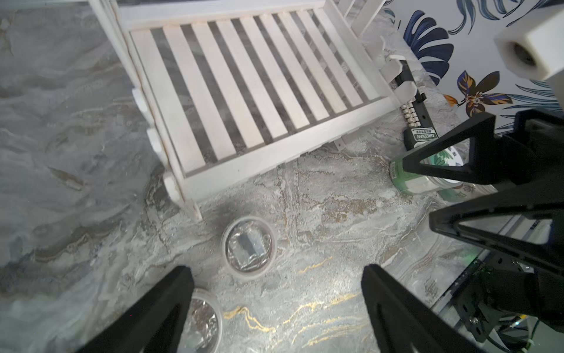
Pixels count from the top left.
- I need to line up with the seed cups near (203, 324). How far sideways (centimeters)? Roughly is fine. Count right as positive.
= -8
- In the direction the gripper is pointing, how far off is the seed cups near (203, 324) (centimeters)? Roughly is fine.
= 5
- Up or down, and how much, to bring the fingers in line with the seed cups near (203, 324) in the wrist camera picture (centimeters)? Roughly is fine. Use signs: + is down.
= +14
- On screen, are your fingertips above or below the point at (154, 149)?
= below
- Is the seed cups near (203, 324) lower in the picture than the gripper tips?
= yes
